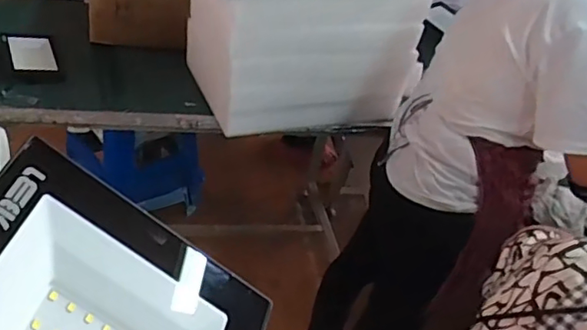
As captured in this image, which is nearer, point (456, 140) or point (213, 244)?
point (456, 140)

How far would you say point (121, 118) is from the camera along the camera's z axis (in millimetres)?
1246

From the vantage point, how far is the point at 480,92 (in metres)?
1.023

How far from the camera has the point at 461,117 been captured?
1048 mm

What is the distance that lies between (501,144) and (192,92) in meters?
0.701

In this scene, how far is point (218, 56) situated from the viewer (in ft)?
3.883

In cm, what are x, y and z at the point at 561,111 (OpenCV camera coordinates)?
(41.2, -8.5, 95.9)

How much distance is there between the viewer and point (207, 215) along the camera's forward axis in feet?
7.102

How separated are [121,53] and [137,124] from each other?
319mm

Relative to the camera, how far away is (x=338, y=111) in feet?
4.471

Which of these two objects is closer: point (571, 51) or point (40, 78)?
point (571, 51)

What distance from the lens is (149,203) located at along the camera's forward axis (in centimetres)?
196.0

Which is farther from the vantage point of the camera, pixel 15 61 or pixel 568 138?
pixel 15 61

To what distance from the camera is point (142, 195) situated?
1.905 m

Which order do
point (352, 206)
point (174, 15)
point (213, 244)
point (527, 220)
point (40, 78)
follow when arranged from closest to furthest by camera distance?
1. point (527, 220)
2. point (40, 78)
3. point (174, 15)
4. point (213, 244)
5. point (352, 206)

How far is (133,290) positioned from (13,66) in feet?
3.990

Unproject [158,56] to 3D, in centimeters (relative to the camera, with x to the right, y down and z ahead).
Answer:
(-35.6, -28.5, 148.0)

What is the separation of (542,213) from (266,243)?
1.043m

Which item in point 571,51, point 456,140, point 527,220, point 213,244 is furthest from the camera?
point 213,244

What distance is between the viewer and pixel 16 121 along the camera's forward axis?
3.821 ft

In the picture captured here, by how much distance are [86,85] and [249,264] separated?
2.908ft

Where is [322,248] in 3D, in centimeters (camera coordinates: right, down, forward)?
(9.9, 30.5, 215.2)

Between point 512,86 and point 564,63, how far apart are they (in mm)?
83
